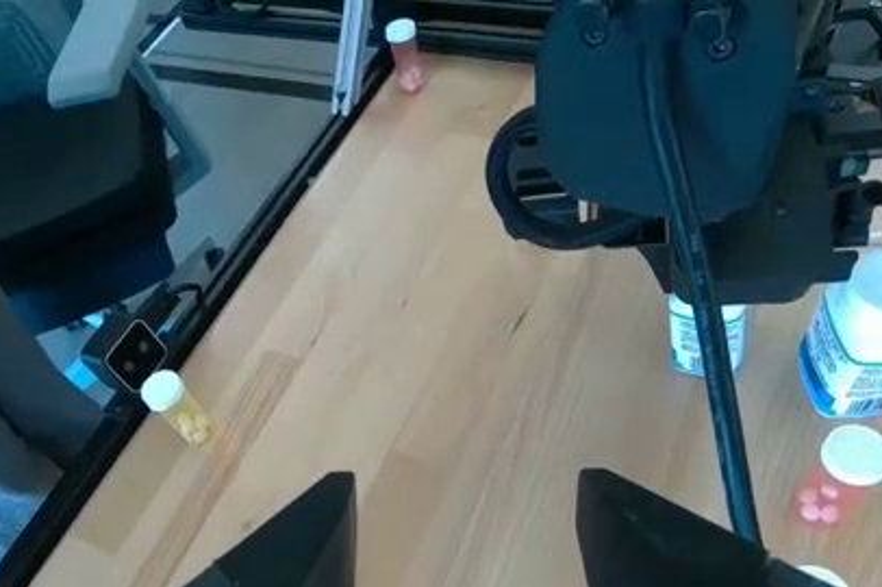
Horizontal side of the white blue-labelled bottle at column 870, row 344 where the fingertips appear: left
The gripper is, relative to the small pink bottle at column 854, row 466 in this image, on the left.
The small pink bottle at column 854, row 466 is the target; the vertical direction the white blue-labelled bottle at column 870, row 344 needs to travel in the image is down.
